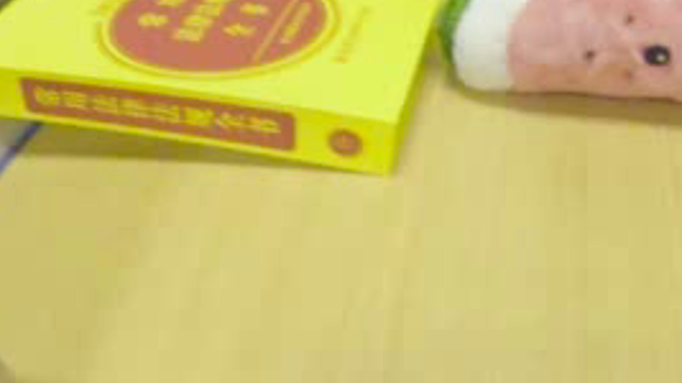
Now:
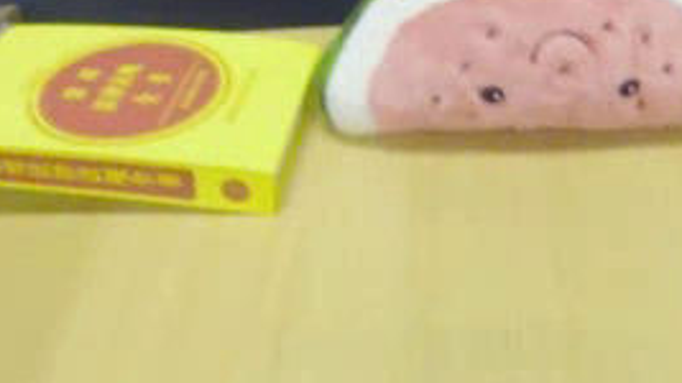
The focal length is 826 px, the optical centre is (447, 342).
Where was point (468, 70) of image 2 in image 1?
[632, 24]
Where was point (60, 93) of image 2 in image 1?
[135, 19]
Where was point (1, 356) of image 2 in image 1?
[43, 326]
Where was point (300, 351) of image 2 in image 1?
[423, 343]
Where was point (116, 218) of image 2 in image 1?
[196, 168]
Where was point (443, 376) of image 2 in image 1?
out of view
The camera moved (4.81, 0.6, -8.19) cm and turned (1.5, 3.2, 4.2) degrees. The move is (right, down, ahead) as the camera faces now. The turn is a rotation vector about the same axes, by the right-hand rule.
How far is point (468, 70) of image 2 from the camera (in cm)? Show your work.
Same point in image 1: (632, 24)
Lens distortion: too large to triangulate
Depth by eye ≈ 50.7 cm
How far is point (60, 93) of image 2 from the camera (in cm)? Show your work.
Same point in image 1: (135, 19)
Lens distortion: too large to triangulate
Depth by eye ≈ 51.2 cm
